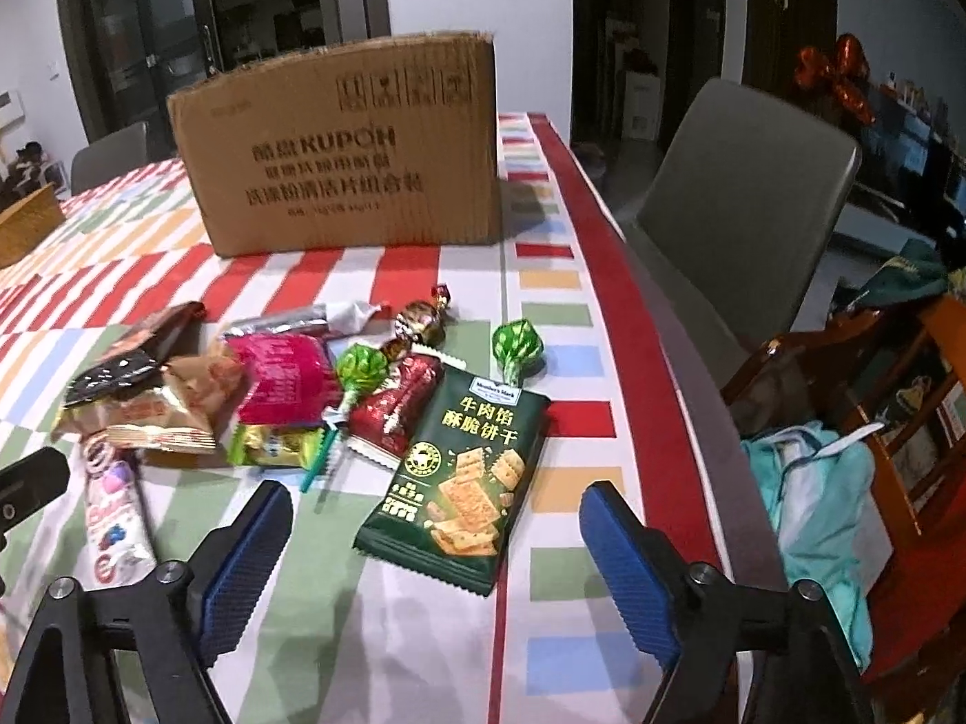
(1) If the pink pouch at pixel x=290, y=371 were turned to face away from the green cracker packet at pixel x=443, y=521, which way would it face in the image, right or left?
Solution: Left
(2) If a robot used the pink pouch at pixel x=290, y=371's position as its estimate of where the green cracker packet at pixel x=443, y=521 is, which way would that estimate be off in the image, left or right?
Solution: Left
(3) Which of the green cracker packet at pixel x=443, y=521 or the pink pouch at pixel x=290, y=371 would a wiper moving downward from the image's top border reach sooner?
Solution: The pink pouch
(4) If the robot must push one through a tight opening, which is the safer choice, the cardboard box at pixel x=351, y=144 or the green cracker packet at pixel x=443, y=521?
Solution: The green cracker packet
